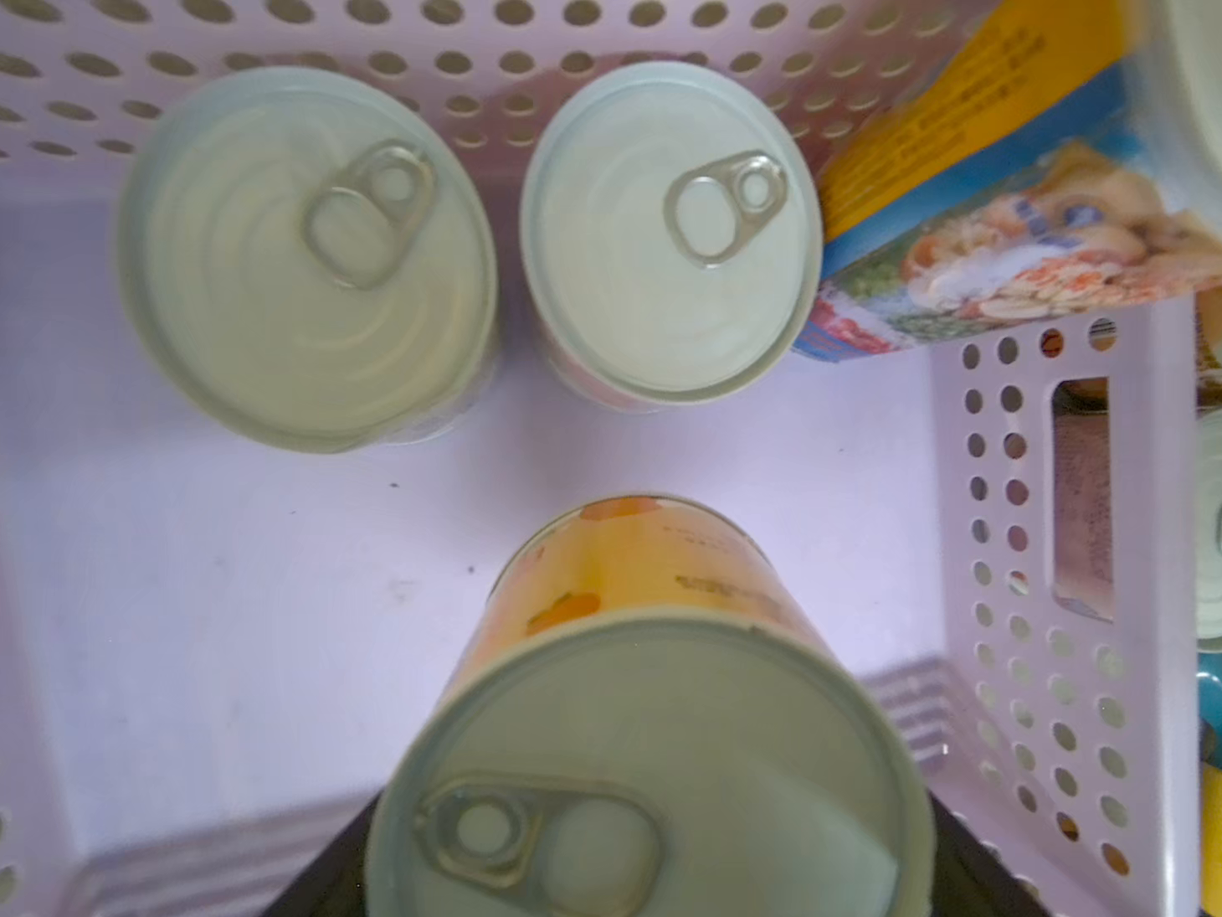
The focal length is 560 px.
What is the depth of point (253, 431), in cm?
12.1
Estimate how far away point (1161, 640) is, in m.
0.155
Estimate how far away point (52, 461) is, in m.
0.166
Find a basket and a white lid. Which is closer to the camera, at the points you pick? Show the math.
Basket: pixel (157, 618), depth ≈ 17.5 cm
White lid: pixel (319, 363), depth ≈ 12.6 cm
Compare the depths: 12.6 < 17.5
Answer: white lid
